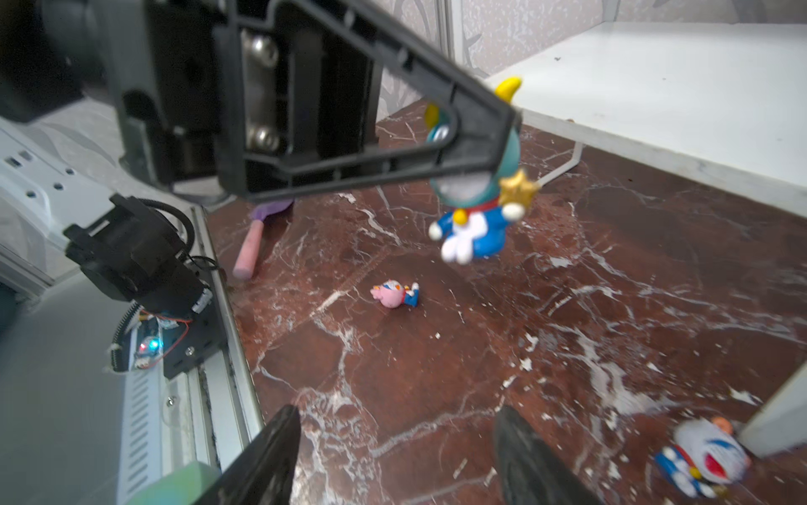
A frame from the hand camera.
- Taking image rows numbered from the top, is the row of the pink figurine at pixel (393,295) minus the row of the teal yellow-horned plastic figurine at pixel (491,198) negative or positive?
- Positive.
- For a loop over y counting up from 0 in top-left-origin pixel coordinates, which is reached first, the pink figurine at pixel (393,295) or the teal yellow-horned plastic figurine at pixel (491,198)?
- The teal yellow-horned plastic figurine.
